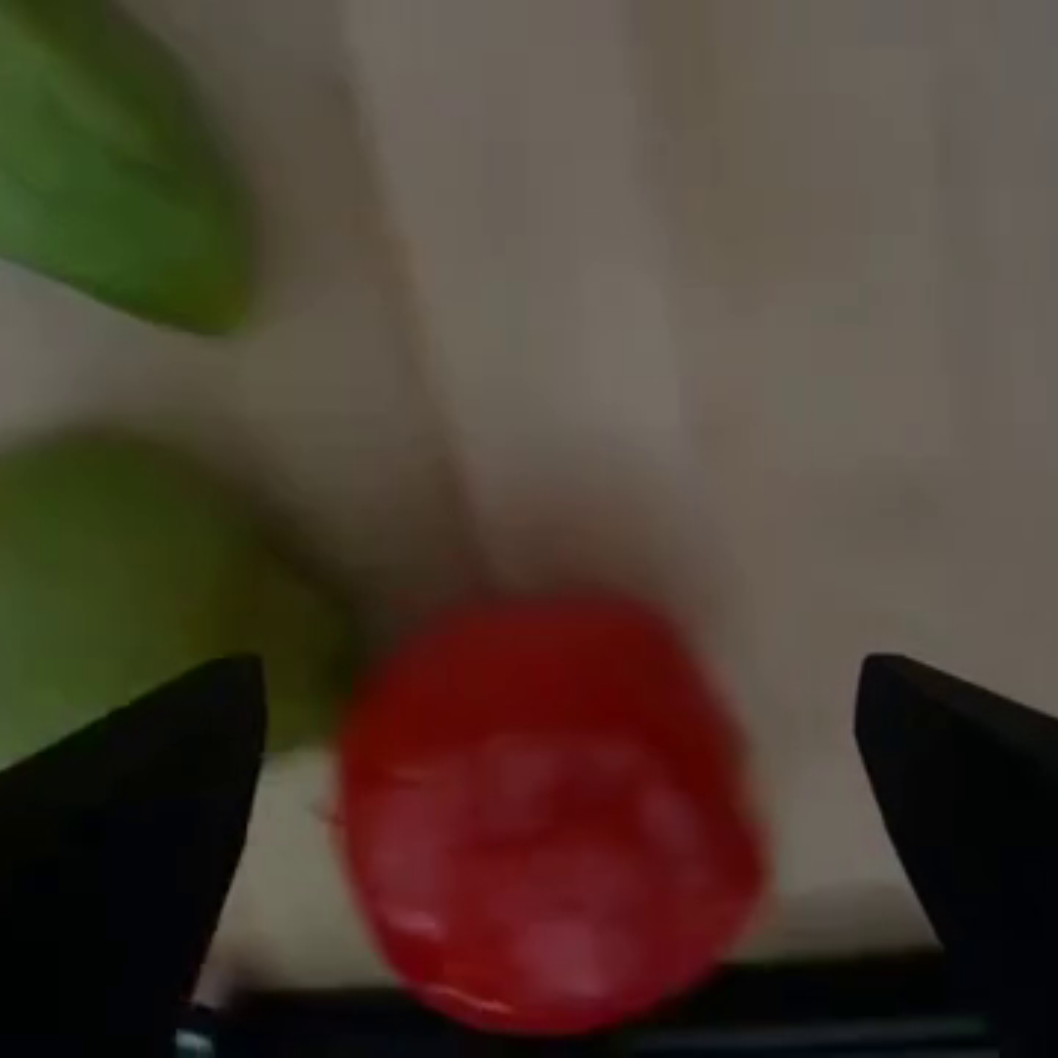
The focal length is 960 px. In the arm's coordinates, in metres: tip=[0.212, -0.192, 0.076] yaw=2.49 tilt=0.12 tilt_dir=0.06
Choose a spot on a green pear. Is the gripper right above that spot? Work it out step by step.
Green pear: at (92, 574)
Going straight down, the gripper lands at: (580, 445)
Offset right in the picture: about -0.084 m
Offset up in the picture: about -0.010 m
Picture right, in the arm's axes = (cos(yaw), sin(yaw)) = (cos(2.49), sin(2.49)) = (-0.795, 0.606)
Picture up, in the arm's axes = (-sin(yaw), cos(yaw)) = (-0.606, -0.795)
Move = offset right * picture right + offset up * picture up = -0.084 * (-0.795, 0.606) + (-0.010) * (-0.606, -0.795) = (0.073, -0.043) m
Goal = tip + move = (0.212, -0.192) + (0.073, -0.043) = (0.285, -0.235) m
Length of the move = sqrt(0.073^2 + (-0.043)^2) = 0.085 m
Lined up (within 0.02 m)? 0.085 >= 0.02, so no
